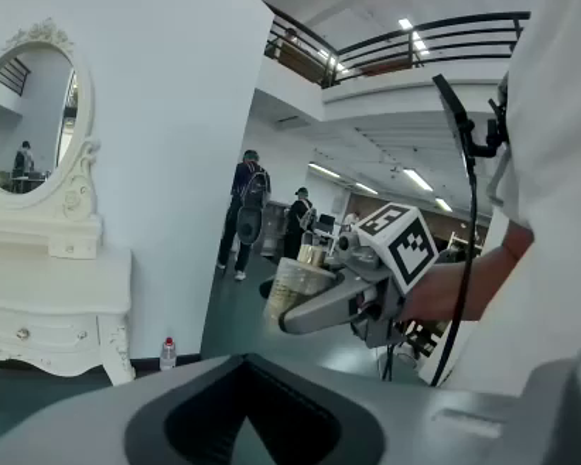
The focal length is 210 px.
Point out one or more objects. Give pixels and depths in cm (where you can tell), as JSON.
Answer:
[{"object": "bottle", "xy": [294, 291], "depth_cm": 21.5}, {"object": "oval mirror", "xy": [23, 122]}]

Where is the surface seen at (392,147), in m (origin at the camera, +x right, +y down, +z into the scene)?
(1.437, -1.174, 2.913)

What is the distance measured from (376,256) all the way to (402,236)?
32 millimetres

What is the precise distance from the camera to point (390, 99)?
6.887 feet

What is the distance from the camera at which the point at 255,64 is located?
886 mm

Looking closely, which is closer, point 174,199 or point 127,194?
point 127,194

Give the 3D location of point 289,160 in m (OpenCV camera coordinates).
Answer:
(0.002, -1.007, 2.978)

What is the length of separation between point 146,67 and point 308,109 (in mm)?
2131

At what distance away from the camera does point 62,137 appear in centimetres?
49.5

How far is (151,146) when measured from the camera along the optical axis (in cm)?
72.0

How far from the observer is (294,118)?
263.9 centimetres

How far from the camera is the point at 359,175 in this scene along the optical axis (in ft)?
13.43

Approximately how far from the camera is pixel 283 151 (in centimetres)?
289.8

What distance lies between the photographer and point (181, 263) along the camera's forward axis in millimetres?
908

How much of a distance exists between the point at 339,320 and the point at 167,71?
3.404 feet

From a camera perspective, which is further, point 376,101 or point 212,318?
point 376,101

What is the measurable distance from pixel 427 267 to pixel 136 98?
1.02m

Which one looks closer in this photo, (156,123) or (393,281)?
(393,281)
